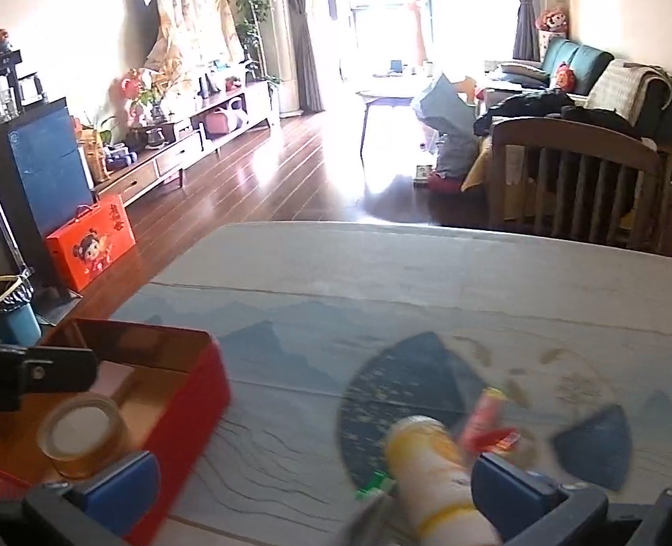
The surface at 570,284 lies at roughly 20.3 in from the camera.
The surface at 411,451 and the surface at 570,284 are 13.2 in apart.
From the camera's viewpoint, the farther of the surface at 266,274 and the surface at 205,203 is the surface at 205,203.
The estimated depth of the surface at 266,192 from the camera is 118.9 in.
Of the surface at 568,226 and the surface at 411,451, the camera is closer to the surface at 411,451.
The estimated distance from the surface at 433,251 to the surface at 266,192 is 99.9 in.
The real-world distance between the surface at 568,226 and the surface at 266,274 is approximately 39.2 in.
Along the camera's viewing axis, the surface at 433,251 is 23.4 in out.
